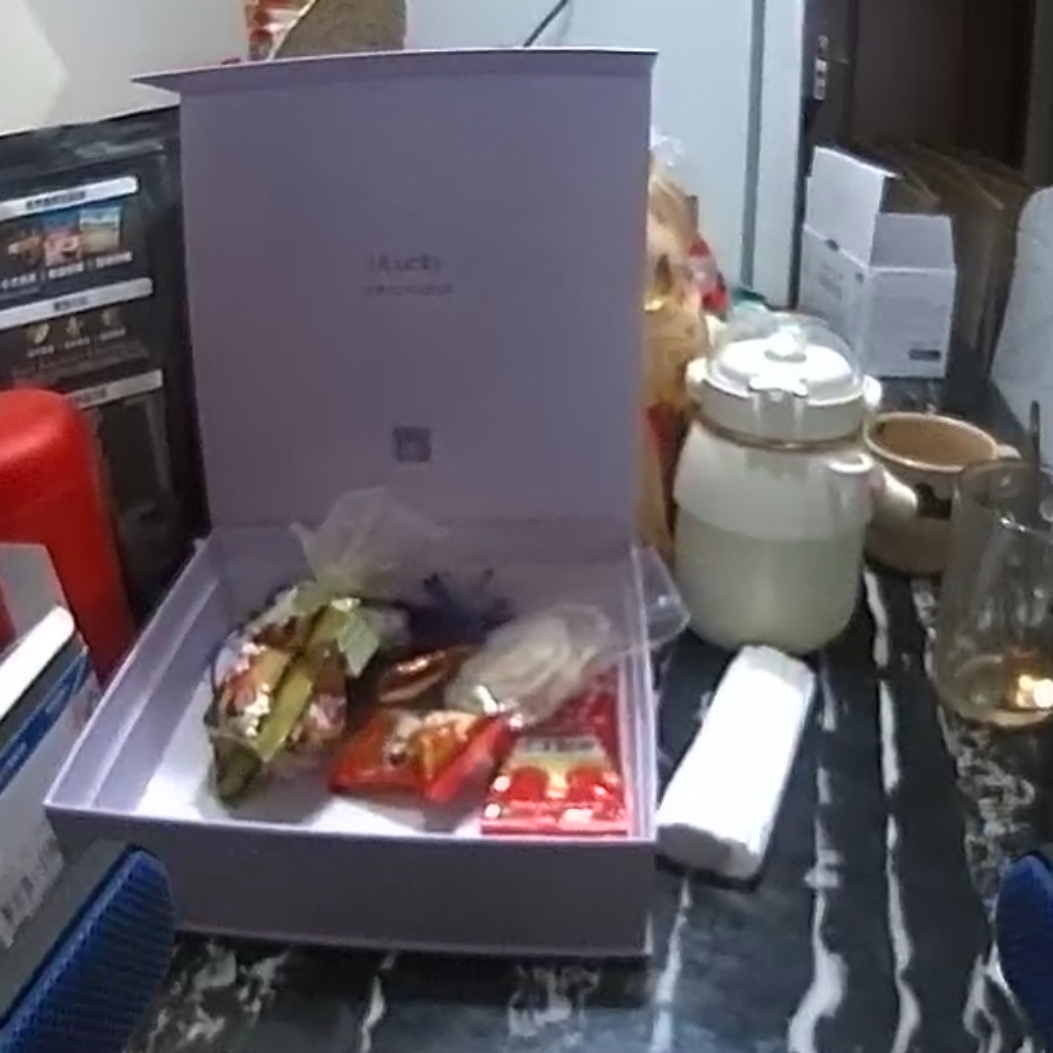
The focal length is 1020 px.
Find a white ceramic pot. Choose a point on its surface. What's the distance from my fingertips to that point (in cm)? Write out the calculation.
Where the fingertips would meet: pixel (594, 829), depth ~ 12.9 cm
White ceramic pot: pixel (776, 475), depth ~ 45.7 cm
Forward = object depth - fingertip depth = 45.7 - 12.9 = 32.8 cm
Right of the fingertips ~ 8.5 cm
Down from the fingertips ~ -7.0 cm
Total distance = sqrt(forward**2 + right**2 + down**2) = sqrt(32.8**2 + 8.5**2 + (-7.0)**2) = 34.6 cm
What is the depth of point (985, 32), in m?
3.31
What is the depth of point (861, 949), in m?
0.35
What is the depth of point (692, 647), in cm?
52.1
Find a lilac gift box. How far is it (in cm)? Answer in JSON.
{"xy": [418, 236], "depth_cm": 45.2}
